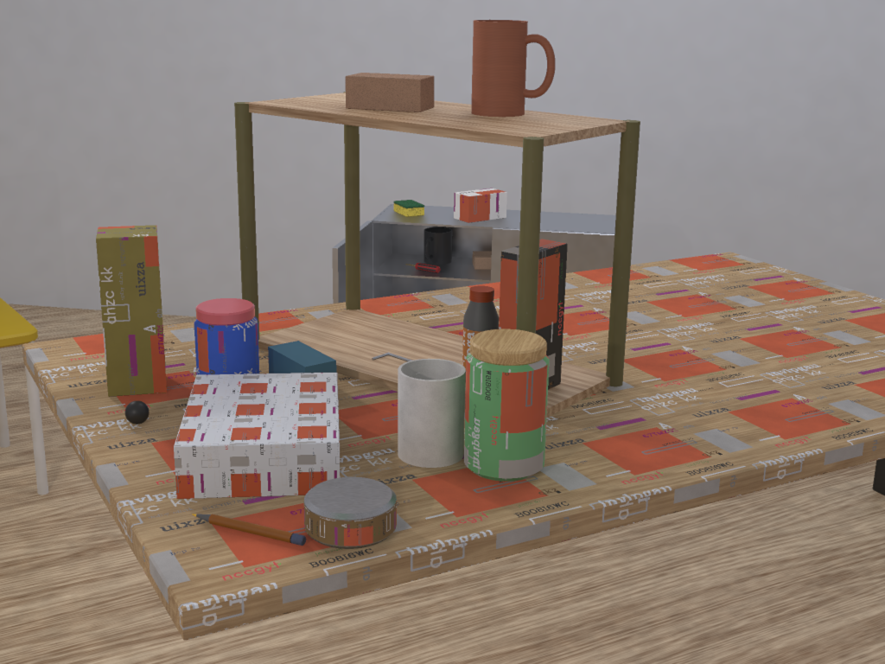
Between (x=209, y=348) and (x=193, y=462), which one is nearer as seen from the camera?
(x=193, y=462)

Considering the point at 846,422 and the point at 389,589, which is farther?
the point at 389,589

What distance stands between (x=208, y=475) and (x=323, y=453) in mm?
113

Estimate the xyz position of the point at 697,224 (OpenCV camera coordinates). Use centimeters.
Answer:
(93.7, -39.6, 418.8)

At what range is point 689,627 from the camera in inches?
98.31

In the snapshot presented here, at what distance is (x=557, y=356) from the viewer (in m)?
1.39

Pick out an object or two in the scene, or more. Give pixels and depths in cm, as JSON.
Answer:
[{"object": "jar", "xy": [226, 337], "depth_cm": 133.4}, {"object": "can", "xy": [350, 513], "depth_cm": 101.2}]

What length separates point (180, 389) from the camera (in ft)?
4.59

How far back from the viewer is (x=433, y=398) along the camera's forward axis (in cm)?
116.7

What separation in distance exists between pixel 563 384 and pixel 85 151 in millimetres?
3582

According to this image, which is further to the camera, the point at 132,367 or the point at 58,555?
the point at 58,555

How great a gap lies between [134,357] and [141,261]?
4.67 inches

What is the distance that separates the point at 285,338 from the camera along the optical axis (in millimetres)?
1563

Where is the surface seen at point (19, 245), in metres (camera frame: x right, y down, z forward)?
(-1.748, -0.359, 4.702)

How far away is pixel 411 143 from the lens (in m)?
4.29

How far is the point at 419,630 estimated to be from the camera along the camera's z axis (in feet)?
8.10

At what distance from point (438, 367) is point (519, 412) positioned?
0.13m

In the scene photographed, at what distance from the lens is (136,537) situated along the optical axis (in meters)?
1.04
